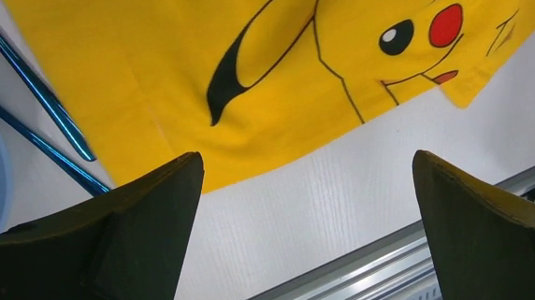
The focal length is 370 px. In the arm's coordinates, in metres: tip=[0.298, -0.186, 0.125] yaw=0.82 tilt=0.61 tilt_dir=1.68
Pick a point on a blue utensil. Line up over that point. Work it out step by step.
Blue utensil: at (36, 85)
Going straight down, the gripper lands at: (239, 79)
Gap right in the image ≈ -0.112 m
Gap up in the image ≈ 0.013 m
Image right, in the arm's axes = (cos(yaw), sin(yaw)) = (cos(0.82), sin(0.82)) = (0.682, 0.731)
Image up, in the arm's axes = (-sin(yaw), cos(yaw)) = (-0.731, 0.682)
Move = gap right × image right + gap up × image up = -0.112 × (0.682, 0.731) + 0.013 × (-0.731, 0.682) = (-0.086, -0.073) m
New position = tip + move = (0.298, -0.186) + (-0.086, -0.073) = (0.212, -0.259) m
Length of the move = √((-0.086)² + (-0.073)²) = 0.113 m
Lined up before the move (within 0.02 m)? 0.113 ≥ 0.02, so no
